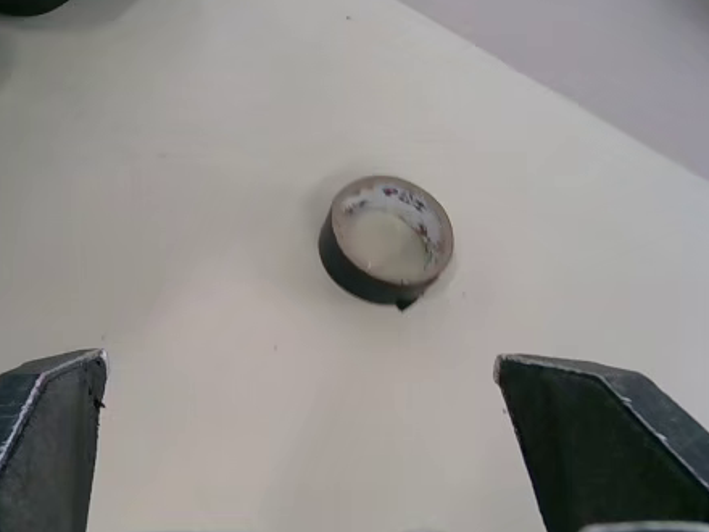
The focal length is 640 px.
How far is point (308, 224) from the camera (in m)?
0.27
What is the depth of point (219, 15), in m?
0.30
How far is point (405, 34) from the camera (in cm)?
32.5
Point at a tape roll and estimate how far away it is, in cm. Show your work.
Location: (385, 236)
Edge pixels: (329, 212), (441, 268)
Span in pixels = sqrt((441 - 329)**2 + (268 - 212)**2) = 125 px
Actual span ~ 5.0 cm
Distance from the camera = focal length * actual span / span in pixels = 640 * 5.0 / 125 = 25.6 cm
